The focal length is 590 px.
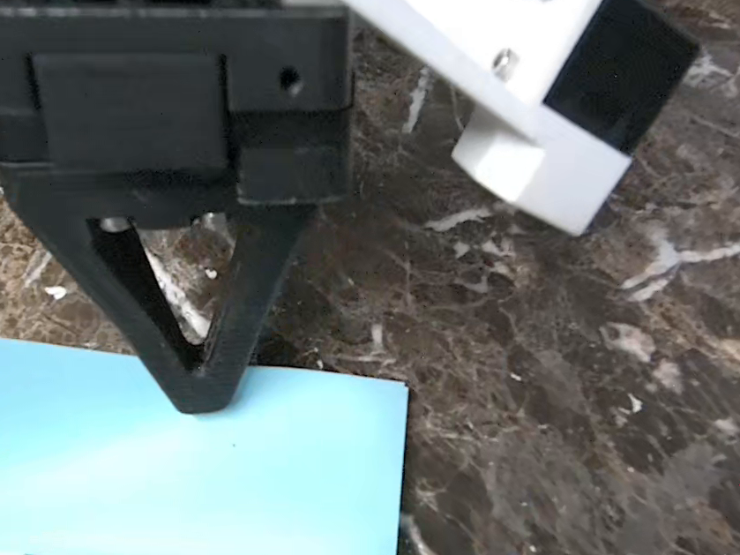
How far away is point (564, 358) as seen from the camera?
0.199 meters

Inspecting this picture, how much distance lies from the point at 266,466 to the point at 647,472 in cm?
10.9

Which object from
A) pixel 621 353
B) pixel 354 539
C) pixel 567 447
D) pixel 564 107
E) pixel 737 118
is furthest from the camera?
pixel 737 118

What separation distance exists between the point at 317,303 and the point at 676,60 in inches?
4.83

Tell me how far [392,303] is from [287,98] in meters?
0.129

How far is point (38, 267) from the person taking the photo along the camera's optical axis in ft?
0.705

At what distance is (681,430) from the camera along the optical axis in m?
0.185

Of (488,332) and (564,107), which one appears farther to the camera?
(488,332)

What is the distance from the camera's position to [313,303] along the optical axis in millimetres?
209

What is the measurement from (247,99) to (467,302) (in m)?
0.139

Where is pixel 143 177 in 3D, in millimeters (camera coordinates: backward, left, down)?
(-113, 45, -18)

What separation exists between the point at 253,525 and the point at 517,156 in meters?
0.110

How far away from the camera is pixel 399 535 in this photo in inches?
6.35

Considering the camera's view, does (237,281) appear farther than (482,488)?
No

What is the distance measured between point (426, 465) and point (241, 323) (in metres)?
0.071

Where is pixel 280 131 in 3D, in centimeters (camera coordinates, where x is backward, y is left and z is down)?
(-9.2, 1.4, -2.1)

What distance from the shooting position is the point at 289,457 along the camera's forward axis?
163 millimetres

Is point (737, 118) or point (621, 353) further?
point (737, 118)

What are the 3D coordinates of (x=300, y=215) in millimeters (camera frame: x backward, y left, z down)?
(-123, 15, -11)

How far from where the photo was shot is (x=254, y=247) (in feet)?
0.419

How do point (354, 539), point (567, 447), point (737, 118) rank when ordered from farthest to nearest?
point (737, 118), point (567, 447), point (354, 539)

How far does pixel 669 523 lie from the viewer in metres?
0.167

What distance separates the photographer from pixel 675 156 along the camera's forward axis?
262mm
